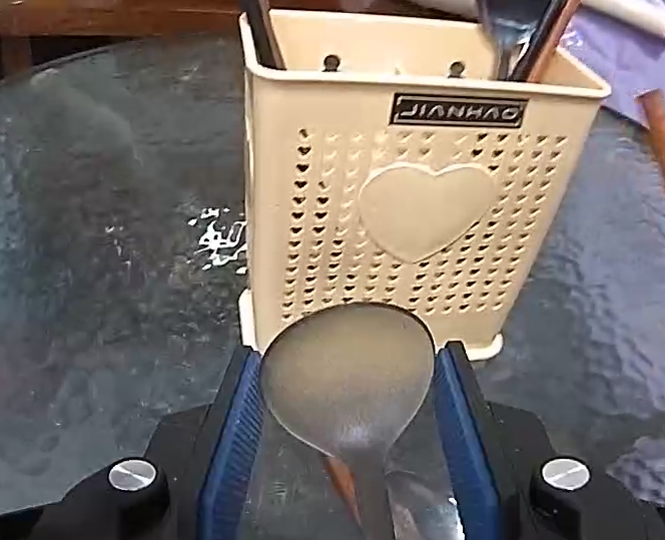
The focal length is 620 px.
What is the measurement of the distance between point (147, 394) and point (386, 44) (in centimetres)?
19.4

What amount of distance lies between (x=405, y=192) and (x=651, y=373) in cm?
20.1

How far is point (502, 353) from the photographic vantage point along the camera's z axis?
32.3 cm

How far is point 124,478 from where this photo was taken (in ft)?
0.266

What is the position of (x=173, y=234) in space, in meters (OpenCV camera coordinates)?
(-0.097, -0.020, 0.368)

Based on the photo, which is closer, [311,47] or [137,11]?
[311,47]

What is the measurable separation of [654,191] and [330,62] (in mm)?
364

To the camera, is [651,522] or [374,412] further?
[374,412]

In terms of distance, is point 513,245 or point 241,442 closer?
point 241,442

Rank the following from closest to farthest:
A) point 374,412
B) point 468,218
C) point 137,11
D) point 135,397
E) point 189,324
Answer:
point 374,412 → point 468,218 → point 135,397 → point 189,324 → point 137,11

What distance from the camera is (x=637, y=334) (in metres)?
0.345

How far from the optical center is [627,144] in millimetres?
555

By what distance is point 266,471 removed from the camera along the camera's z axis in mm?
254

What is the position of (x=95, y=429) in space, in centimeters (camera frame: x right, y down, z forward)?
(-10.6, 7.3, 25.7)

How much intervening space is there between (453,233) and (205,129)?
0.286 m

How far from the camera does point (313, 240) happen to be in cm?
24.2

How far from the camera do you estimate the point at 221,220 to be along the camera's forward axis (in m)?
0.386

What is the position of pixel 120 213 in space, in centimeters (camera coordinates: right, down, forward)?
(-13.6, -3.4, 37.7)

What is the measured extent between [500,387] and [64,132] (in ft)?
1.218

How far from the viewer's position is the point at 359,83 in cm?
19.6

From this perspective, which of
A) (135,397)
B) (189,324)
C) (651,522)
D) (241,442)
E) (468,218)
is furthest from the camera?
(189,324)

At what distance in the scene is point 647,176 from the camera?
19.97 inches

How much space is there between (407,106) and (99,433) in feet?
0.625
